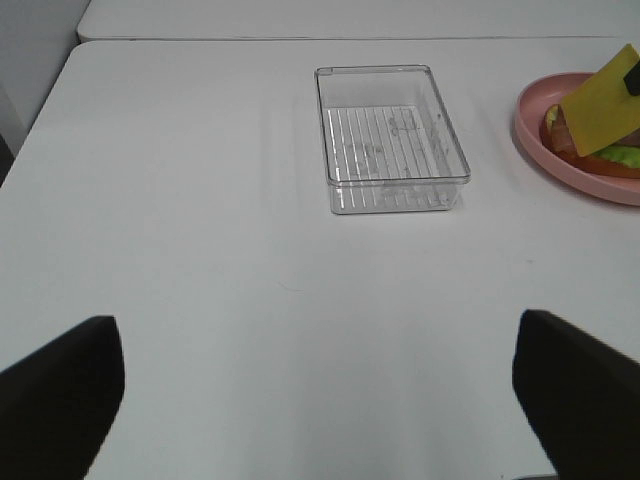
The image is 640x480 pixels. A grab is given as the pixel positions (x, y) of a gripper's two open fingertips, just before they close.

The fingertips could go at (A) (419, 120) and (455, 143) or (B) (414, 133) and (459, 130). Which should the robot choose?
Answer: B

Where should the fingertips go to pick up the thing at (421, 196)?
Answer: [[417, 137], [460, 135]]

